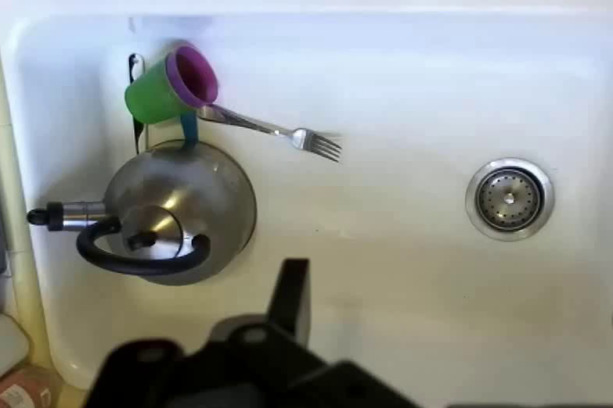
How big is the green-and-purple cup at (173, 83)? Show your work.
Actual span ≈ 11.7 cm
Edges: (126, 102), (211, 68)
Span in pixels = √((211 - 126)² + (102 - 68)²) = 92 px
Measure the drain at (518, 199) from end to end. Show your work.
Actual span ≈ 10.9 cm
Edges: (466, 199), (553, 199)
Span in pixels = 553 - 466 = 87 px
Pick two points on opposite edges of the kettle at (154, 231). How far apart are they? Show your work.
Actual span ≈ 16.7 cm
Edges: (121, 167), (182, 284)
Span in pixels = √((182 - 121)² + (284 - 167)²) = 132 px
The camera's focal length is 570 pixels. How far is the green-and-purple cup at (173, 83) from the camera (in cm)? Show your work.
Distance from the camera = focal length · actual span / span in pixels = 570 · 11.7 / 92 = 72.5 cm
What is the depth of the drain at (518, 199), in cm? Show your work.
Distance from the camera = focal length · actual span / span in pixels = 570 · 10.9 / 87 = 71.4 cm
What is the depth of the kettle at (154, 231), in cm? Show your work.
Distance from the camera = focal length · actual span / span in pixels = 570 · 16.7 / 132 = 72.1 cm
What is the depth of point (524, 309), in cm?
78.0
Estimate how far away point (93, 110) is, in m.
0.763
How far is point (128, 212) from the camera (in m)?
0.690
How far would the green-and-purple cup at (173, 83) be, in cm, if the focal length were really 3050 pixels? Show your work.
Distance from the camera = focal length · actual span / span in pixels = 3050 · 11.7 / 92 = 387.9 cm
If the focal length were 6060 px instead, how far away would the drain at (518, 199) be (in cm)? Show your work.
Distance from the camera = focal length · actual span / span in pixels = 6060 · 10.9 / 87 = 759.2 cm
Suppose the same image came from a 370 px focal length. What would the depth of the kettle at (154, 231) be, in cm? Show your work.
Distance from the camera = focal length · actual span / span in pixels = 370 · 16.7 / 132 = 46.8 cm
